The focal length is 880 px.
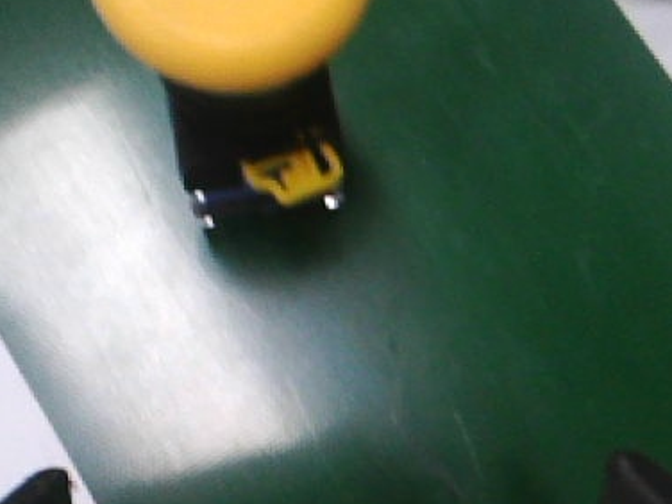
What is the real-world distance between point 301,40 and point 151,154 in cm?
9.1

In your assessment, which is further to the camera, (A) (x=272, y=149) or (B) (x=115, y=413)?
(B) (x=115, y=413)

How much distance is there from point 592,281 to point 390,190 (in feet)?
0.152

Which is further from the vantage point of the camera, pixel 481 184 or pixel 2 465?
pixel 2 465

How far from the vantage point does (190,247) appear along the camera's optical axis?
0.182m

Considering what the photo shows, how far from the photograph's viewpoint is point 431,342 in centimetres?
18.0

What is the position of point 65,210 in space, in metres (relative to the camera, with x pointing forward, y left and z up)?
(0.183, 0.056, 0.009)

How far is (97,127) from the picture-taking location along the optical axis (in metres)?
0.187

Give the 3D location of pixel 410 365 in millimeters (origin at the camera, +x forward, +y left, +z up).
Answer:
(179, -15, -23)

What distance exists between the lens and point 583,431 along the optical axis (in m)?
0.178

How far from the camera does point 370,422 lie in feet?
0.577

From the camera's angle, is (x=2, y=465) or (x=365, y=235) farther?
(x=2, y=465)

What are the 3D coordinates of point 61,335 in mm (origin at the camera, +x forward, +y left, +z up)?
(177, 55, -17)

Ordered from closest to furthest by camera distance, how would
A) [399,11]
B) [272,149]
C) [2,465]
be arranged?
[272,149], [399,11], [2,465]

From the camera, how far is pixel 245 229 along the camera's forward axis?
0.602ft

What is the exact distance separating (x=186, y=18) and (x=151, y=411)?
9.6 centimetres

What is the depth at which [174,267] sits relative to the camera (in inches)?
7.13

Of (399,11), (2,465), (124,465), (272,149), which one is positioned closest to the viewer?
(272,149)

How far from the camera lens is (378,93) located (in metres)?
0.192

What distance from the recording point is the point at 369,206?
0.611 feet

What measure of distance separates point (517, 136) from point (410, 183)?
0.026 metres

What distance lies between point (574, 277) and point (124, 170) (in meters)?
0.097

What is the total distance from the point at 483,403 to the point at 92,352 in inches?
3.14
